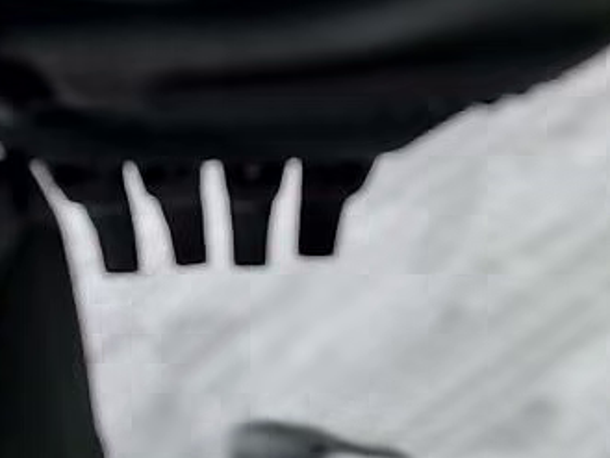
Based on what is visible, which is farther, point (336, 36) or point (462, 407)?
point (462, 407)

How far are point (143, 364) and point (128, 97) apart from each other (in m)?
0.676

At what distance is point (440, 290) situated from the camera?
622mm

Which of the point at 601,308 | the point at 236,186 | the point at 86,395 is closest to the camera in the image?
the point at 86,395

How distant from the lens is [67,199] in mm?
115

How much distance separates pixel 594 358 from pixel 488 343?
0.320ft

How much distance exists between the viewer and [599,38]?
0.203 feet

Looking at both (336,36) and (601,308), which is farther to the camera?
(601,308)

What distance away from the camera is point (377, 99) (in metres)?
0.063

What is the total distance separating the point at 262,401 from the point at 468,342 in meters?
0.236

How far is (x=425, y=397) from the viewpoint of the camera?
1.978 feet

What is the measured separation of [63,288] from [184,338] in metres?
0.618

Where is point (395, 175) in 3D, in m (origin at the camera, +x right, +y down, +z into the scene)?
(0.101, -0.060, 0.656)

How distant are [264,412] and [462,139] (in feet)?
1.245

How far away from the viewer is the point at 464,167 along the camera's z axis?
0.642 metres

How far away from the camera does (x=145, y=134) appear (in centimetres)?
6.7

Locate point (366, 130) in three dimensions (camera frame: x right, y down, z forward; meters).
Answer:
(0.007, -0.012, 0.069)

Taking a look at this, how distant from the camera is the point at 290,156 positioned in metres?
0.080

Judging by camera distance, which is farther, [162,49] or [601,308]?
[601,308]

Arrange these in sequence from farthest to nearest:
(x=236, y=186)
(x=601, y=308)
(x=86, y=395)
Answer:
1. (x=601, y=308)
2. (x=236, y=186)
3. (x=86, y=395)

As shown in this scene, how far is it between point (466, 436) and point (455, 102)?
59.2cm

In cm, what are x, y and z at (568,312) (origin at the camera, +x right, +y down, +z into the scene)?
(26.5, 8.6, 59.5)

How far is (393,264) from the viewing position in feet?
2.086
